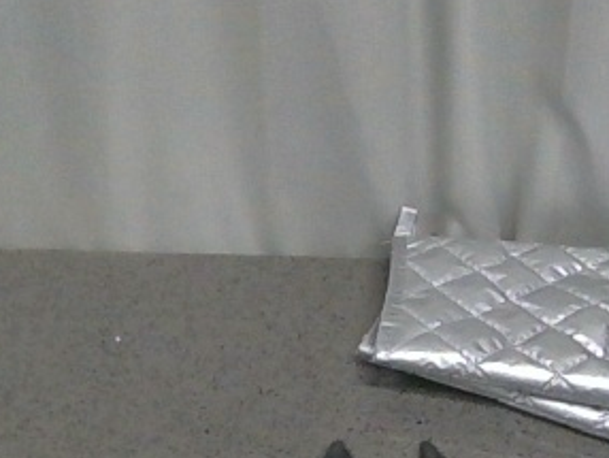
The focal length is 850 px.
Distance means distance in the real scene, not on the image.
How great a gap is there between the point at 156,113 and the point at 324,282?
166 mm

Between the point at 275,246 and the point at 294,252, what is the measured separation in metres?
0.015

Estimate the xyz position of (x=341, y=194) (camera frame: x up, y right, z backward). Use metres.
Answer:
(0.023, 0.026, -0.615)

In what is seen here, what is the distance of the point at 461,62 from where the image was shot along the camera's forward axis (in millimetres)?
576

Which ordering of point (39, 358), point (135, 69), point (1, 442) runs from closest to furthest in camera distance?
1. point (1, 442)
2. point (39, 358)
3. point (135, 69)

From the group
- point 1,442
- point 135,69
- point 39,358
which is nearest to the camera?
point 1,442

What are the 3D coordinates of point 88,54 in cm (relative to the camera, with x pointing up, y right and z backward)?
(11.4, -14.2, -56.9)

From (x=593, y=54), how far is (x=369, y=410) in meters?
0.271

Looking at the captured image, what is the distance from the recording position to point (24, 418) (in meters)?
0.481

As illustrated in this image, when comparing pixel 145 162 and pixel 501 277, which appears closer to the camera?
pixel 501 277

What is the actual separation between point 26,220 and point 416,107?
0.294m

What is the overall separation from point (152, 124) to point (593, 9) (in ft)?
0.968

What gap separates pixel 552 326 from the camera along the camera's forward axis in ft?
1.688

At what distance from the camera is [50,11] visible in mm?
556

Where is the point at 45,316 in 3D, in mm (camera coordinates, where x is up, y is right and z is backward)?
(-59, -175, -567)

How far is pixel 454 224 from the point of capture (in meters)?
0.638

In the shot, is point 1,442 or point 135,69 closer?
point 1,442

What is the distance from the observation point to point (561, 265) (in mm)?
572

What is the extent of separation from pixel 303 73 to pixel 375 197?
0.340ft

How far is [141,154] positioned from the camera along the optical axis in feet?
1.977

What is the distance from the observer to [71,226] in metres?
0.631

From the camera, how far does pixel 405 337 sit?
1.642 feet

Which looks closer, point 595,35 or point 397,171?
point 595,35
